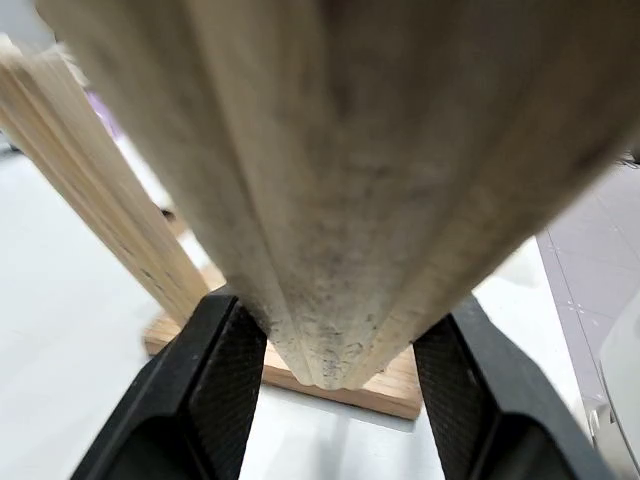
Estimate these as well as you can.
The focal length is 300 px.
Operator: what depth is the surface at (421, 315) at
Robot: 63mm
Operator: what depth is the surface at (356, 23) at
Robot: 27mm
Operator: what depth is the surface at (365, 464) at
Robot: 209mm
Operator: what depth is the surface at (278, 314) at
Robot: 68mm
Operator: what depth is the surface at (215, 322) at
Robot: 65mm
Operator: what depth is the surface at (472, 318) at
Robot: 65mm
